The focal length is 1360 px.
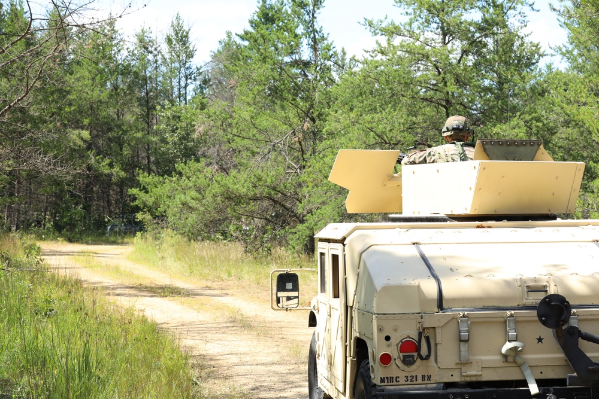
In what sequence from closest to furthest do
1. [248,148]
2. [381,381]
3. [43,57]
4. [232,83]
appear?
[381,381], [43,57], [248,148], [232,83]

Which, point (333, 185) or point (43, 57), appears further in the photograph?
point (333, 185)

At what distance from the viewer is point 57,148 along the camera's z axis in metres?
60.8

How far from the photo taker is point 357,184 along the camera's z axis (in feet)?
44.3

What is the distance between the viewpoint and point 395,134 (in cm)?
2905

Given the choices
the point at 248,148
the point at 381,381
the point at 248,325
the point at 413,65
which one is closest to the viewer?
the point at 381,381

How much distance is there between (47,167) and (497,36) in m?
10.6

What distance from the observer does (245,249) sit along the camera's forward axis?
39.8 meters

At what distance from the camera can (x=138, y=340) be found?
15672 millimetres

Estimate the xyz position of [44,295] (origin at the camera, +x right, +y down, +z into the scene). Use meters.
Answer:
(-3.43, 1.29, 18.20)

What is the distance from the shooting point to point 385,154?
1341 cm

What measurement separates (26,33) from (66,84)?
20.8 feet

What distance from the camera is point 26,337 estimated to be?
13.3m

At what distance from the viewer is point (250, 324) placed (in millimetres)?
23203

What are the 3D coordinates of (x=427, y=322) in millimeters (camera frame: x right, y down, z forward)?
(728, 699, 7727)

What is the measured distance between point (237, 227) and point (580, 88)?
1533cm

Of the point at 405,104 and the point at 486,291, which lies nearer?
the point at 486,291

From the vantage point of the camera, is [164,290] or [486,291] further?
[164,290]

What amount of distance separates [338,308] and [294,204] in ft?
93.3

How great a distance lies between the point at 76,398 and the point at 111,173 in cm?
6990

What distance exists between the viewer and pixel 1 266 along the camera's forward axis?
19406 mm

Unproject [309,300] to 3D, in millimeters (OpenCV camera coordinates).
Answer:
(195, 1998, 26797)

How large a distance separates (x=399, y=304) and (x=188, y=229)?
1261 inches
